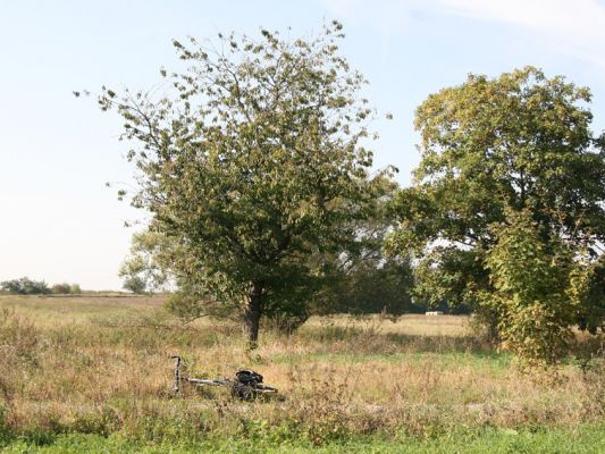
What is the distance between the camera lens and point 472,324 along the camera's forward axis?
3057cm

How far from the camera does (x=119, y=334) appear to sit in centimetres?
2560

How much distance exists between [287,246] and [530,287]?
43.8ft

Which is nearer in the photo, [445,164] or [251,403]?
[251,403]

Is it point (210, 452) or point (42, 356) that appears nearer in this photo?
point (210, 452)

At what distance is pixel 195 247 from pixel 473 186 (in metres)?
11.0

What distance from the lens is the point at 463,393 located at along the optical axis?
43.2 ft

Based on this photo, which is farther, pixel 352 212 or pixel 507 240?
pixel 352 212

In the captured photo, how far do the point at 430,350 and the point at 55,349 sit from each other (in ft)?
38.5

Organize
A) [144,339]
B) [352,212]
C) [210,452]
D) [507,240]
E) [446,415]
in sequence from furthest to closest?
[352,212]
[144,339]
[507,240]
[446,415]
[210,452]

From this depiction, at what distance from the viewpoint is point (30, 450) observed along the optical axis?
9172 mm

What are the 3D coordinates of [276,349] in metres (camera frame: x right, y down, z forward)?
(-0.80, 3.72, 20.79)

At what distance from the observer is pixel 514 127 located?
26.5 meters

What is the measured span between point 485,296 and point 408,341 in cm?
1001

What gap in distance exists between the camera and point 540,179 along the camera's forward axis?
26085 millimetres

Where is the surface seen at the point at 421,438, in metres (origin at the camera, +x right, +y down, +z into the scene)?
(1.80, 3.19, 10.31)

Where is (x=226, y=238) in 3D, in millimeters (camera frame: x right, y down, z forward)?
(-2891, 452, 25892)

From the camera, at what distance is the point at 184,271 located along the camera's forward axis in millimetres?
28713

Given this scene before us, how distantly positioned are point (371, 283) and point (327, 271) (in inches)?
500

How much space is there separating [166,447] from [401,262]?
32029mm

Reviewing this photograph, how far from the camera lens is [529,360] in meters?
14.5

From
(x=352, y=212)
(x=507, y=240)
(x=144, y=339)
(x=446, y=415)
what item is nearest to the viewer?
(x=446, y=415)

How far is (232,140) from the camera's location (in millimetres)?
26347
